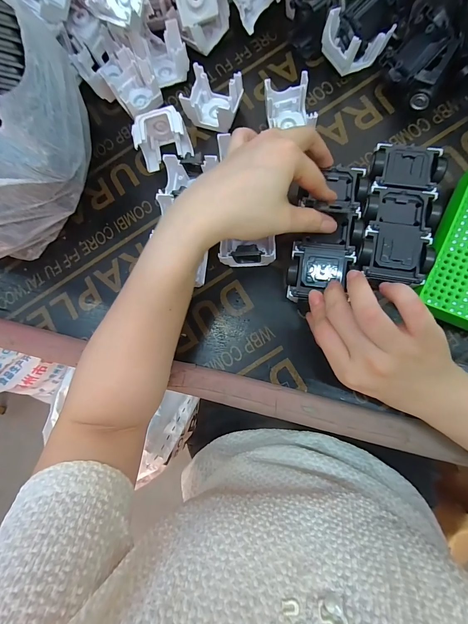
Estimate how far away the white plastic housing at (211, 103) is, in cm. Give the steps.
Opposite edges: (238, 72), (221, 133)
Real size ≈ 6.9 cm
Apparent size = sqrt((238 - 221)^2 + (133 - 72)^2) = 63 px
Focal length ≈ 300 px
Distance = focal length * real size / apparent size = 300 * 6.9 / 63 = 32.9 cm
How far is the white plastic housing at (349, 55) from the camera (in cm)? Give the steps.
Opposite edges: (323, 29), (384, 48)
Real size ≈ 6.8 cm
Apparent size = sqrt((384 - 323)^2 + (48 - 29)^2) = 64 px
Distance = focal length * real size / apparent size = 300 * 6.8 / 64 = 31.9 cm
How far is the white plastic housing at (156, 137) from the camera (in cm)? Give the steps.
Opposite edges: (137, 115), (158, 170)
Real size ≈ 6.4 cm
Apparent size = sqrt((158 - 137)^2 + (170 - 115)^2) = 59 px
Distance = focal length * real size / apparent size = 300 * 6.4 / 59 = 32.5 cm
